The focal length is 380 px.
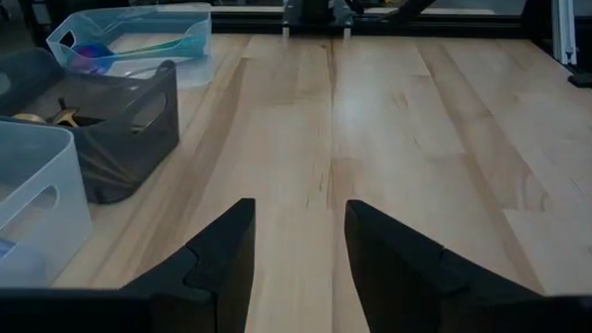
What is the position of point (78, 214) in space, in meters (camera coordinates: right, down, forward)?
(-0.163, 0.036, 0.275)

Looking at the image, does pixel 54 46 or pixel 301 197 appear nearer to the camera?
pixel 301 197

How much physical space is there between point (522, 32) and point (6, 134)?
758 millimetres

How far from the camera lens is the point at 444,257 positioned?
2.86 inches

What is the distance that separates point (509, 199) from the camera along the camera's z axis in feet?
1.111

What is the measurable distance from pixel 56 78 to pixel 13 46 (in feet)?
10.615

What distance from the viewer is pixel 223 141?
402mm

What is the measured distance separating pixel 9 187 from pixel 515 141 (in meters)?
0.501

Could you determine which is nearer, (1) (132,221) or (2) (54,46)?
(1) (132,221)

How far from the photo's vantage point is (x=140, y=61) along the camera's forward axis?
1.719 ft

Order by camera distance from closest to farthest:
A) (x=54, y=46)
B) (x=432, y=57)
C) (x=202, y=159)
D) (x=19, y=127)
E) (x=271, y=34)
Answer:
1. (x=19, y=127)
2. (x=202, y=159)
3. (x=54, y=46)
4. (x=432, y=57)
5. (x=271, y=34)

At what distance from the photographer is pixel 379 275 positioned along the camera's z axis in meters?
0.085

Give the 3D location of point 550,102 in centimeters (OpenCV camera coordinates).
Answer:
(31.3, -7.9, 48.2)

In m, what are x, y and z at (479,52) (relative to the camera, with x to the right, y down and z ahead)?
(0.292, -0.182, 0.616)

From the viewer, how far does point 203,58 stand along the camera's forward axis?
568 millimetres

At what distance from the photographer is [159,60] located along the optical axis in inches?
21.09

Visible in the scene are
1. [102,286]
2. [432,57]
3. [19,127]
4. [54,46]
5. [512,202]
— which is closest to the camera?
[102,286]

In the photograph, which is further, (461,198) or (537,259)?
(461,198)

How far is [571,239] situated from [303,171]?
218mm

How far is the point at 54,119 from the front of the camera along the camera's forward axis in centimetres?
41.2

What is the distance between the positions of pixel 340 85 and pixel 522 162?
0.766ft

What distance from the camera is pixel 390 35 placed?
2.222ft

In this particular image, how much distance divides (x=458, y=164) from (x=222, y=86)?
0.309 meters
